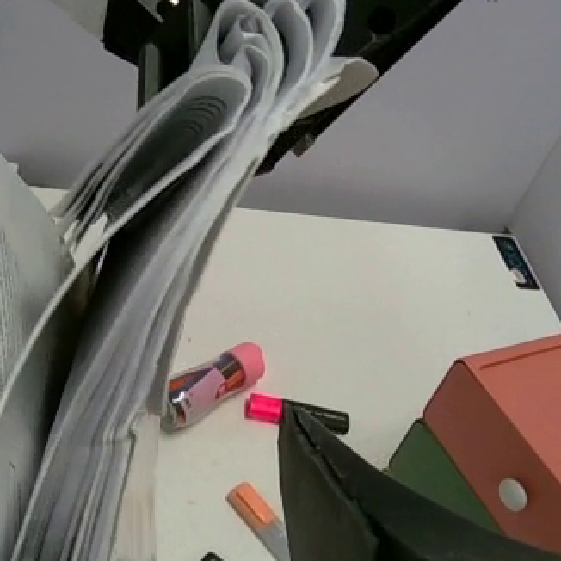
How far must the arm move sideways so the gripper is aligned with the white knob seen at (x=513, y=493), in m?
From here, 0.223 m right.
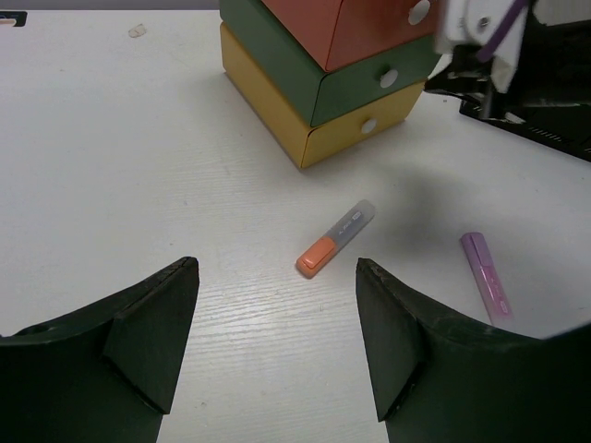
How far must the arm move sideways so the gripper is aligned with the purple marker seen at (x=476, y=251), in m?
From here, 0.219 m right.
